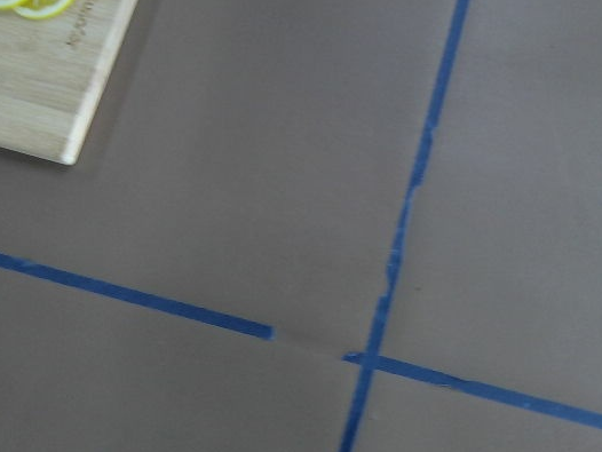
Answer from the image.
**the depth at point (x=478, y=388) (cm)? Round it. Digits only.**
37

**What is the distance between the camera and point (x=465, y=183) (cm)? Round it. Digits only.**
39

**Camera distance of point (x=303, y=235) (cm)? Round it. Digits only.**
40

**Depth reading at point (x=547, y=205) (cm)? Round it. Digits only.**
39

**What depth would a depth sensor at the camera report for point (x=476, y=60) (cm)? Round it. Digits only.**
41

**What is the depth value of point (x=564, y=30) (cm)? Round it. Digits only.**
41

**What's the camera's distance to point (x=460, y=413) (cm)? Round it. Digits only.**
37

